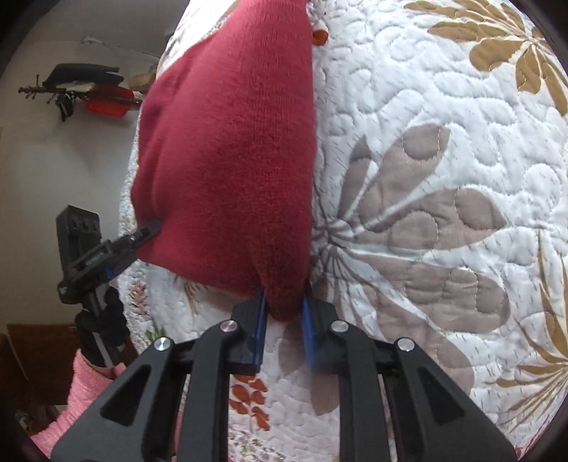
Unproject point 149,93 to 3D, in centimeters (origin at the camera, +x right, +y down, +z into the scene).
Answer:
(-17.5, -18.0, 19.8)

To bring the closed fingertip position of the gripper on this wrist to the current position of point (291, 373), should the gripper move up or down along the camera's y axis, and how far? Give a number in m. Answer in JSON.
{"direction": "down", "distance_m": 0.063}

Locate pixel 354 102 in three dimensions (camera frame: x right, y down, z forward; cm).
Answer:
(4.1, -7.7, 10.7)

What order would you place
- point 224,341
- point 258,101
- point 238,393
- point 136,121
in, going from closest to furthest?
1. point 224,341
2. point 258,101
3. point 238,393
4. point 136,121

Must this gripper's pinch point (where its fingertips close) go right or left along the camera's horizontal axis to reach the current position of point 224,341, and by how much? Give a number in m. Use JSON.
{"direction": "left", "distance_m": 0.023}

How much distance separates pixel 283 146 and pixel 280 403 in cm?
18.5

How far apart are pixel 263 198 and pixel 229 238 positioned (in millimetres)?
36

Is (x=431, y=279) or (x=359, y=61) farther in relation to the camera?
(x=359, y=61)

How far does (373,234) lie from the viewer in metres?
0.099

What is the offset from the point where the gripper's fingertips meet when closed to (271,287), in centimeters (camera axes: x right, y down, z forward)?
(-0.8, -1.1, -2.8)

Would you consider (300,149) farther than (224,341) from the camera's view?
Yes

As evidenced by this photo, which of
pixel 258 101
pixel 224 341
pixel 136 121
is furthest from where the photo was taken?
pixel 136 121

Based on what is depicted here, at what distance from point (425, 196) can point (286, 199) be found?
2.50 inches

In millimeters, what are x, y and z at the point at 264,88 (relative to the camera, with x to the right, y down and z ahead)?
(-10, -70, 89)

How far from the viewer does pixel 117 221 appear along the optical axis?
155.6 centimetres

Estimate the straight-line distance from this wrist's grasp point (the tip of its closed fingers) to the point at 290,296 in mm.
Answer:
27

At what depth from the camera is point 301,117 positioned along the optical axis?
95 millimetres

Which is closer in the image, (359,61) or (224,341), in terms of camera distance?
(224,341)

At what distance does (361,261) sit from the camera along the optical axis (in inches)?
4.09

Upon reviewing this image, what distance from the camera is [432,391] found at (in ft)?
0.146

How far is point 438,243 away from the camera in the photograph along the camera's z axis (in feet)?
0.253

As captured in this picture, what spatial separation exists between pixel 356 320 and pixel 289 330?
4.9cm

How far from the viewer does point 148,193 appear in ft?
0.657

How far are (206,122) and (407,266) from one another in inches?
5.08

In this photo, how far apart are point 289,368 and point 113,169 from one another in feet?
7.300

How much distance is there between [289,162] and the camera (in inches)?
3.68

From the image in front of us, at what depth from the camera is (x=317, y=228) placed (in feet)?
0.404
